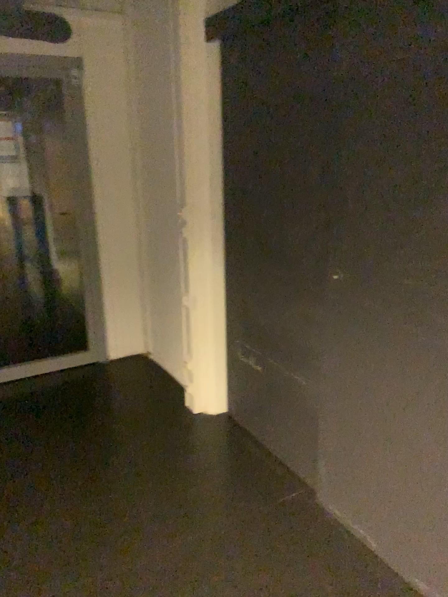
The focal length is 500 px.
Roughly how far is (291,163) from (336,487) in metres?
1.34

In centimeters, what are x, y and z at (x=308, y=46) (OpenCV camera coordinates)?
(31, -91, 185)

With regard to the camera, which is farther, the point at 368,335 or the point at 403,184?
the point at 368,335

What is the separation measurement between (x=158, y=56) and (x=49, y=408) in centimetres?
219

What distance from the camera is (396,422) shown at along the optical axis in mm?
1695

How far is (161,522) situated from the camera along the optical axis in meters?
2.10

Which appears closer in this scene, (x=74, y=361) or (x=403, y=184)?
(x=403, y=184)

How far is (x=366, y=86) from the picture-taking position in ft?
5.26

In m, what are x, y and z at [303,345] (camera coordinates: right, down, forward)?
(0.35, 0.23, 2.16)

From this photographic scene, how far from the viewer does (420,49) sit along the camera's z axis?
1411 millimetres

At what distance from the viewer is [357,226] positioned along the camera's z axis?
5.69 feet

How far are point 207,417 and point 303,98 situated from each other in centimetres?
184

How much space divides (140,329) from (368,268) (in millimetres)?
2410

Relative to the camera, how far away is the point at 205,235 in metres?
2.66

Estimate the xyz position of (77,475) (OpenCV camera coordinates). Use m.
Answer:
(-0.71, 0.89, 2.41)

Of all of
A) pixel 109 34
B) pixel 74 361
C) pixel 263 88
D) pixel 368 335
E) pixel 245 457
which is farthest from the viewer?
pixel 74 361

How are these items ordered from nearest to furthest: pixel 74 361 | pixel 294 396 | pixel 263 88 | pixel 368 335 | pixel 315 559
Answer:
pixel 368 335 < pixel 315 559 < pixel 263 88 < pixel 294 396 < pixel 74 361

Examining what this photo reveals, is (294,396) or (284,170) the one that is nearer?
(284,170)

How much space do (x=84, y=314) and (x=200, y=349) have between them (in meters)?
1.22

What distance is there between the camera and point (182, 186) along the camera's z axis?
268 centimetres

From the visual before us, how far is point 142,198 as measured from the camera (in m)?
3.41

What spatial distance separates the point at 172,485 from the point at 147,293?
1583mm

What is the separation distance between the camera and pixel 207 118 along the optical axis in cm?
251
